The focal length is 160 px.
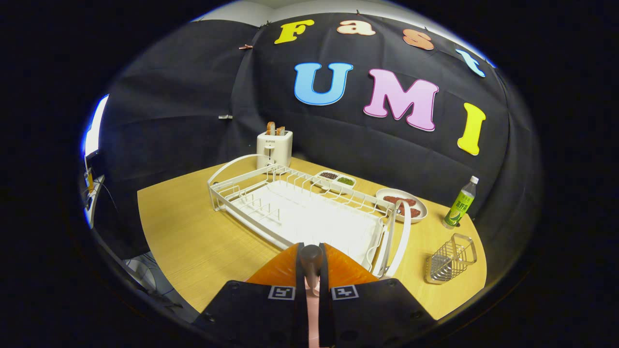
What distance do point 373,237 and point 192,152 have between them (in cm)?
93.6

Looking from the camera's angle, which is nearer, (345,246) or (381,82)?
(345,246)

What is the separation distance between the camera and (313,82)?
624mm

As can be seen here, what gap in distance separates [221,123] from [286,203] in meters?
0.731

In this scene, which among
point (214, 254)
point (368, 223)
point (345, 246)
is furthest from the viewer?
point (368, 223)

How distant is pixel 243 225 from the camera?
0.289 m

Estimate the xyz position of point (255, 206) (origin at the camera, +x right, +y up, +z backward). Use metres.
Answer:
(-0.141, -0.072, -0.360)

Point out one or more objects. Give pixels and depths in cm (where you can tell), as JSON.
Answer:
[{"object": "spoon", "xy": [311, 254]}, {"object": "white toaster", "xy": [274, 147], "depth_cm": 48.9}, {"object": "wire basket", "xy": [450, 263]}, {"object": "white dish rack", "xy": [300, 213], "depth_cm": 36.7}, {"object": "green bottle", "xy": [460, 203]}, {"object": "orange plate", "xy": [346, 271], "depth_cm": 9.0}]

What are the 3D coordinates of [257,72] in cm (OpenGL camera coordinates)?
(-33.9, 74.2, -68.7)

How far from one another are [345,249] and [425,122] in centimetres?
65.5

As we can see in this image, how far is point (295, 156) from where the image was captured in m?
0.812

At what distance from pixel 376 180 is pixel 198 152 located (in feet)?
3.142

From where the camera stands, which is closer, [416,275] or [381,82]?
[416,275]

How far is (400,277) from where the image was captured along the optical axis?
8.07 inches

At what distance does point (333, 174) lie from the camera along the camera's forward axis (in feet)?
2.006

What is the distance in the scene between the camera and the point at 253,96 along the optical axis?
2.491 ft

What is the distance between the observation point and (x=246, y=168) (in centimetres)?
58.4

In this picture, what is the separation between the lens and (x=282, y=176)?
547 millimetres
